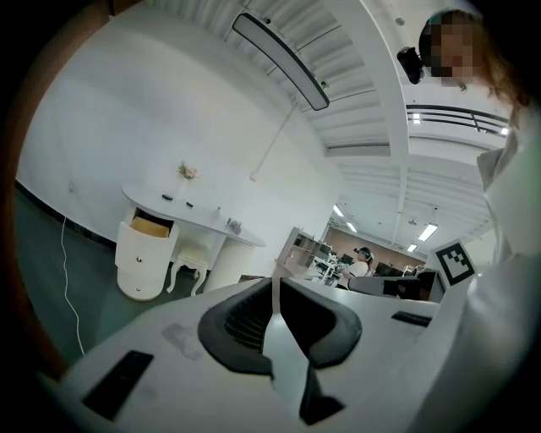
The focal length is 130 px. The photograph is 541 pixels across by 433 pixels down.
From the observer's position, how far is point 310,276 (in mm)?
1925

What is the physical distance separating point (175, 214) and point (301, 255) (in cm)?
202.6

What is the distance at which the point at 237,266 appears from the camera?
3.495 ft

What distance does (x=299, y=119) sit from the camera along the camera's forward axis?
1.58 metres

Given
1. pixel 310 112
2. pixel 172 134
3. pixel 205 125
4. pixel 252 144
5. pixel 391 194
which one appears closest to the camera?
pixel 172 134

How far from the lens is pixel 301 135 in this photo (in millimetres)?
1672

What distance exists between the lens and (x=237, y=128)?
46.15 inches

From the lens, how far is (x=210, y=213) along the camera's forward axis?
116.3 centimetres

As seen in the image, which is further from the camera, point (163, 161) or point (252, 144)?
point (252, 144)

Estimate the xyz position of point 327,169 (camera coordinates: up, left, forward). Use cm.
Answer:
(88.2, -102.0, 221.4)

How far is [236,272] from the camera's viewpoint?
3.520 feet

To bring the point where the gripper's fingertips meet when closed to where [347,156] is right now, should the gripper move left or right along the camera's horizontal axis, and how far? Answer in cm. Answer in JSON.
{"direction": "right", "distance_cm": 117.4}

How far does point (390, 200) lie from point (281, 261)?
115.01 inches

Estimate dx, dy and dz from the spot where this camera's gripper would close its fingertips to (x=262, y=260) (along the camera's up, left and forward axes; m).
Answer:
(-0.589, 0.165, 1.710)

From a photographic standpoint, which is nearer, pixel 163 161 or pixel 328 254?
pixel 163 161

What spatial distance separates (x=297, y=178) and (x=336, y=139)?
0.96 meters

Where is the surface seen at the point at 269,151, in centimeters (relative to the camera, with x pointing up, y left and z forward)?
(79.0, 4.8, 145.9)

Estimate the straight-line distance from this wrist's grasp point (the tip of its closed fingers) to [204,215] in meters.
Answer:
1.08

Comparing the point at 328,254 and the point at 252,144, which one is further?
the point at 328,254

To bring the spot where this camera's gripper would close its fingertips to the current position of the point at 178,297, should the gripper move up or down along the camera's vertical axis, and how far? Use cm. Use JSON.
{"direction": "down", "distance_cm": 64.4}

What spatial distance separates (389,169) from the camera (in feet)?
5.49

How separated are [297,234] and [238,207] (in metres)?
1.02

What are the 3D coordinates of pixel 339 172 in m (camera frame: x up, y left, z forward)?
(0.953, -1.418, 2.482)

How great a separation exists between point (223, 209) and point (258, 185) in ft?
1.61

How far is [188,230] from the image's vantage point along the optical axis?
3.750 feet

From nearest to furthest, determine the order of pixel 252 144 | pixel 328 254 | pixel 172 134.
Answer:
pixel 172 134 → pixel 252 144 → pixel 328 254

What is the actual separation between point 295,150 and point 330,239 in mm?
4574
